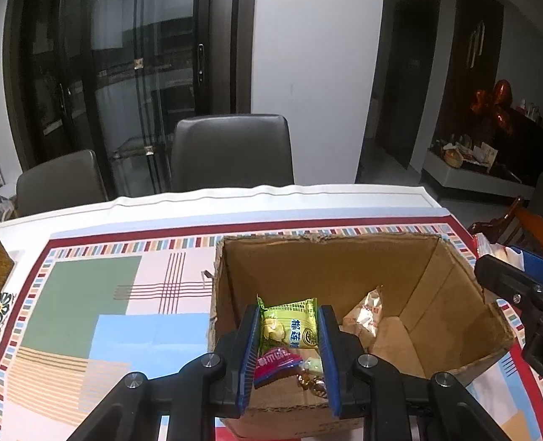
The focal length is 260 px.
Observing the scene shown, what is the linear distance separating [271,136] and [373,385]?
2.581 feet

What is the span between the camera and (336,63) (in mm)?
1040

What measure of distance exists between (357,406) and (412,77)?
3.152m

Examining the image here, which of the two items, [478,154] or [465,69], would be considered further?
[478,154]

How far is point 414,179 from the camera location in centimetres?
238.6

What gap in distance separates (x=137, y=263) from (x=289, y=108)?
1.035 metres

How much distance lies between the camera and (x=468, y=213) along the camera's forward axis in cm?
188.6

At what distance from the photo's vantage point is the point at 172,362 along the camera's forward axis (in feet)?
0.858

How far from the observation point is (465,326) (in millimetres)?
185

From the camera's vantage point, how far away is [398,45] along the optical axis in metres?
2.377

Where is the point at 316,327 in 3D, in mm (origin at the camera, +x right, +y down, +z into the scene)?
(20, 49, 111)

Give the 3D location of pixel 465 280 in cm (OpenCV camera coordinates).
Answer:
(18.8, 5.4, 19.4)

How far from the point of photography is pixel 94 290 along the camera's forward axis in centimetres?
34.2

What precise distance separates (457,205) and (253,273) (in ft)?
8.180

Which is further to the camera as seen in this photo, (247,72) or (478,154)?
(478,154)

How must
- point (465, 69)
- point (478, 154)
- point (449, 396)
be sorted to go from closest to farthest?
1. point (449, 396)
2. point (465, 69)
3. point (478, 154)

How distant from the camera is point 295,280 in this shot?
0.253 metres

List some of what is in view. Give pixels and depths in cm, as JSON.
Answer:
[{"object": "patterned tablecloth", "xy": [94, 297], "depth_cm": 33.0}, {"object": "green snack packet", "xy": [289, 326], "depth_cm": 11.1}, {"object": "open cardboard box", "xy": [333, 263], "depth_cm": 24.3}]
